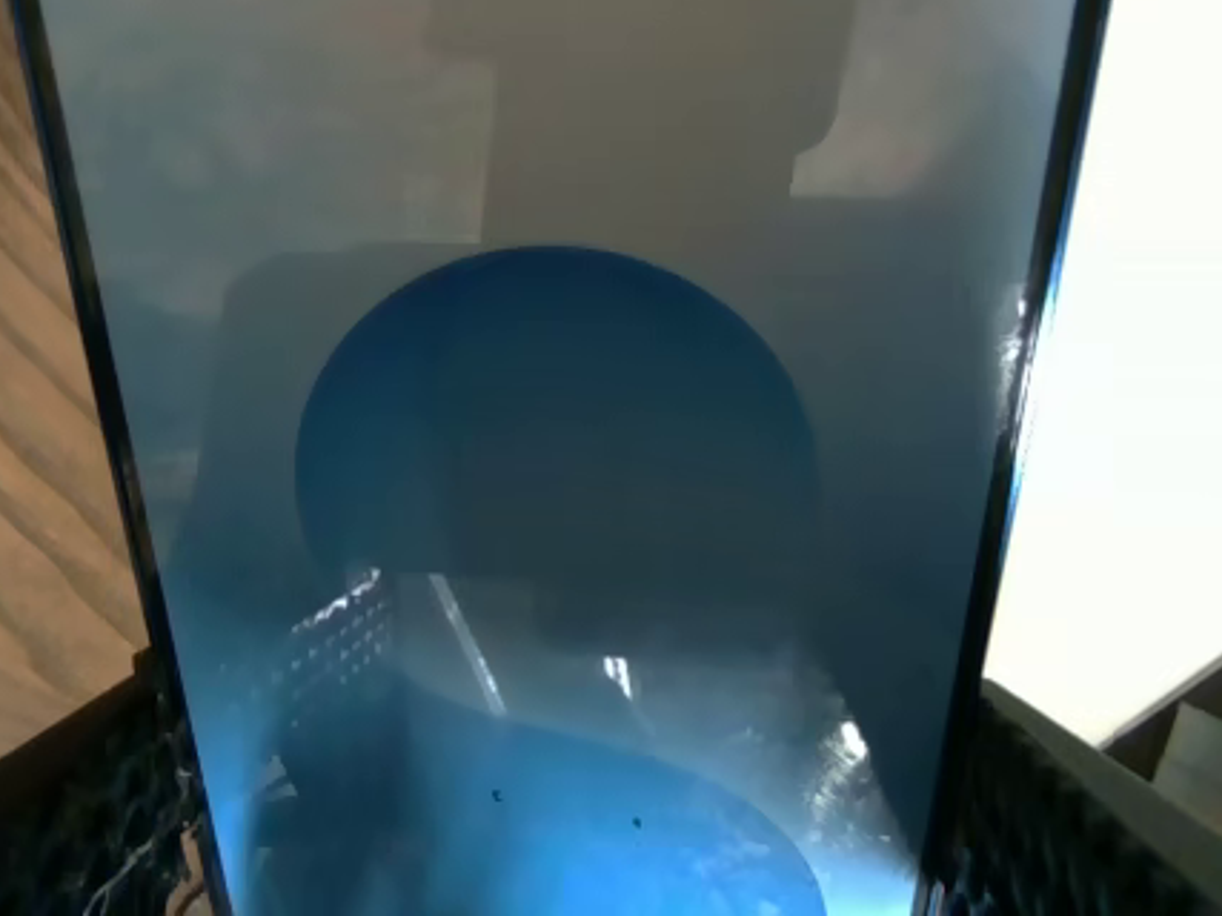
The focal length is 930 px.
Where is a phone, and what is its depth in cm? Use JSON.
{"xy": [559, 173], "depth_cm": 6.9}
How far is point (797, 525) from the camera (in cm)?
7.8
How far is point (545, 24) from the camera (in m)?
0.07
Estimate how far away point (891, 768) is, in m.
0.09
